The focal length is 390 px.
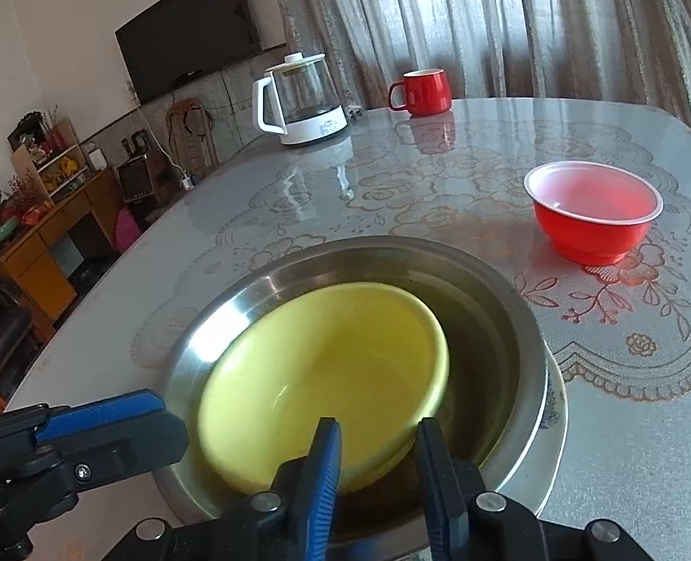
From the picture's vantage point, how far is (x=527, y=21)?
1.256 m

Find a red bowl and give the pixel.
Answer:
(593, 219)

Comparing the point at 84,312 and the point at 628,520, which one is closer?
the point at 628,520

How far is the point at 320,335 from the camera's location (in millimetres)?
192

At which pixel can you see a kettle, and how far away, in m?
(299,99), 0.653 m

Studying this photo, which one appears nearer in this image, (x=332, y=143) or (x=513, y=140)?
(x=513, y=140)

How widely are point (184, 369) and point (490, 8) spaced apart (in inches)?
72.86

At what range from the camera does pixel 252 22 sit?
169.1 centimetres

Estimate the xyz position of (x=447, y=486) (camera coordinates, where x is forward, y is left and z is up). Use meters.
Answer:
(0.078, -0.023, -0.048)

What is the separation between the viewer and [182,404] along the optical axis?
0.535 feet

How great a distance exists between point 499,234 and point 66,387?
0.448m

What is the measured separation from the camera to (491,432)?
122 millimetres

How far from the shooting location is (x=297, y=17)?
61.85 inches

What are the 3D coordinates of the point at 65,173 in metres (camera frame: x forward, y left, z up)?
(2.435, 2.277, 0.940)

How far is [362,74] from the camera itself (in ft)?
5.730

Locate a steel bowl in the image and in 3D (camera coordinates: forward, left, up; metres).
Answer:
[500,327], at (0.148, -0.064, -0.019)

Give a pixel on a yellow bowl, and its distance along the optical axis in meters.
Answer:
(324,371), 0.189 meters

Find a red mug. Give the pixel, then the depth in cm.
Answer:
[422,92], 64.9 cm

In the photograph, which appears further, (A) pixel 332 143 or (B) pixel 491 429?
(A) pixel 332 143

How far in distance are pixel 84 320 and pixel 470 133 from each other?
0.606 metres

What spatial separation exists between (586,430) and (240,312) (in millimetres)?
196

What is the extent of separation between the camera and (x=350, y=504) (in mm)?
115
